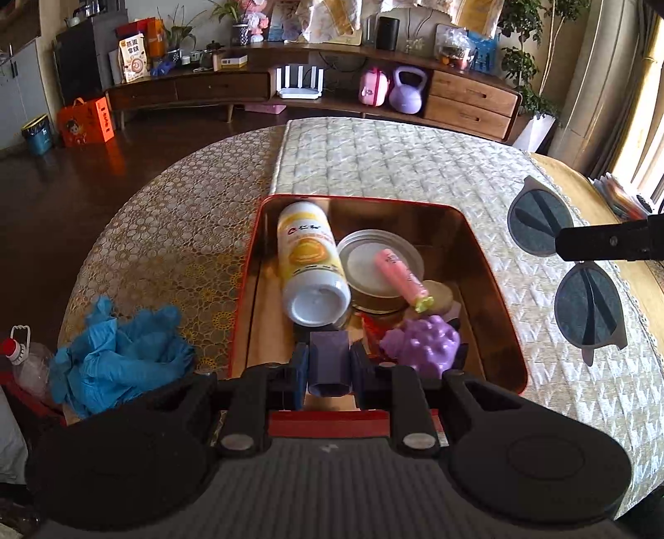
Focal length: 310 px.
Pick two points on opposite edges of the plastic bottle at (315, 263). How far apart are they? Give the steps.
Actual size ~ 4.1 cm
Edges: (279, 267), (340, 261)
Size in the image = sqrt((340 - 279)**2 + (267 - 261)**2) = 61 px
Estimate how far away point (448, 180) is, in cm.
41.6
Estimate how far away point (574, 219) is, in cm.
40.5
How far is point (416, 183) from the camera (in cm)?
40.1
